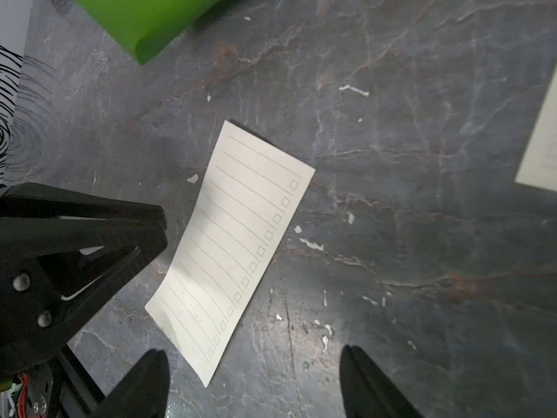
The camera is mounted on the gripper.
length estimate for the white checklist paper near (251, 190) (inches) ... 5.6
